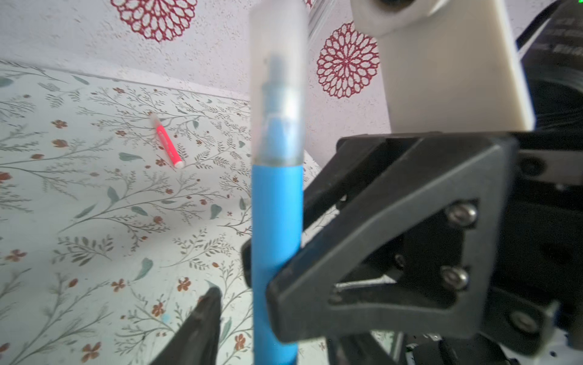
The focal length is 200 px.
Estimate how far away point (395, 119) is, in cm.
10.7
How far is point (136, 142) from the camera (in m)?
0.361
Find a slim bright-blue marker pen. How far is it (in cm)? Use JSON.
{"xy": [284, 58], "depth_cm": 5.3}
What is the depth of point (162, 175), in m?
0.346
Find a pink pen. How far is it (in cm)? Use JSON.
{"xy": [167, 142], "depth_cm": 38.2}
